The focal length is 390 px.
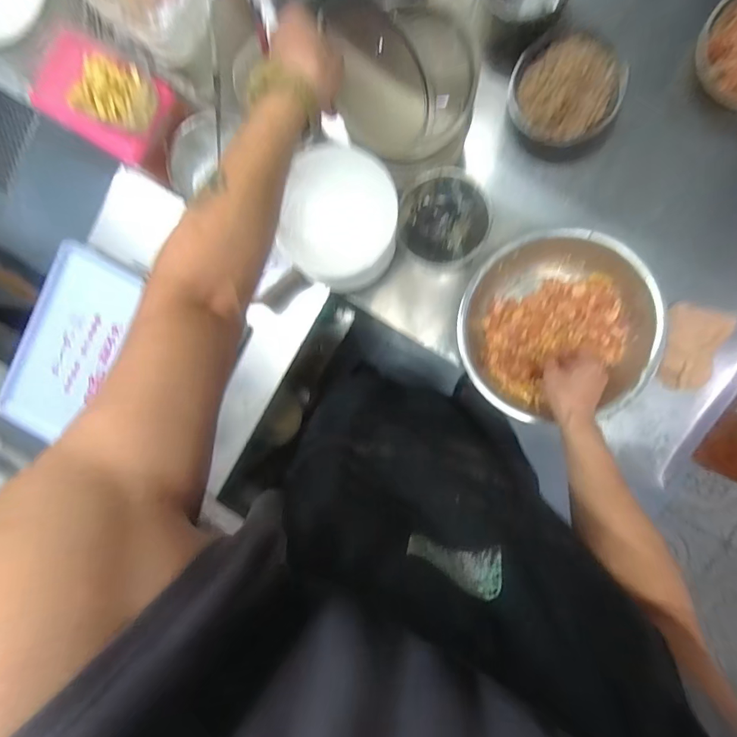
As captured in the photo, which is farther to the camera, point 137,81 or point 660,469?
point 660,469

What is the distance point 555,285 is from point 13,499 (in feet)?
2.45

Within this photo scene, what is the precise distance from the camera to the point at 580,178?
70.8 centimetres

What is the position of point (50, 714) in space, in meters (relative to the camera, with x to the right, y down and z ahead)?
(-0.097, 0.105, 0.119)

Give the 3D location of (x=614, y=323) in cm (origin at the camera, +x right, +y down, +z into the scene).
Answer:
(41.9, -7.7, 66.6)

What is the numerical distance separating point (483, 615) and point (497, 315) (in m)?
0.55

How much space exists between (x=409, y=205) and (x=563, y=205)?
309 mm

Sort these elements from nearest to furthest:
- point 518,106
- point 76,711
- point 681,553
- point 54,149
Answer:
point 76,711
point 518,106
point 681,553
point 54,149

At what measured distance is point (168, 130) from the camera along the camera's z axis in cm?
64.8

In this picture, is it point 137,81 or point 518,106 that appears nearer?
point 137,81

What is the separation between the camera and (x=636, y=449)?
0.70 m

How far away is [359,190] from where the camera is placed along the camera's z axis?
591mm

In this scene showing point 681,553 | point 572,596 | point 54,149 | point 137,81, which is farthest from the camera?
point 54,149

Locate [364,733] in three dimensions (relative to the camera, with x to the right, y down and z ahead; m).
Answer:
(-0.002, 0.153, 0.163)

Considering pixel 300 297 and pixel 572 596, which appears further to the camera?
pixel 300 297

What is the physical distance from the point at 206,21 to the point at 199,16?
11 millimetres

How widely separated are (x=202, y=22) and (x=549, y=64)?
0.54 m

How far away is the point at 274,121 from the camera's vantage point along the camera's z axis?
36.9cm

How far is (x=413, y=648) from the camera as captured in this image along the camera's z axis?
0.688 ft

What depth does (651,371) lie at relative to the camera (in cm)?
61.8

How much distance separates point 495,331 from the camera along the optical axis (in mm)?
710

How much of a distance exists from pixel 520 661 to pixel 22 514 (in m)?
0.26

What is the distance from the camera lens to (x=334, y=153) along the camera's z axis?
1.880ft
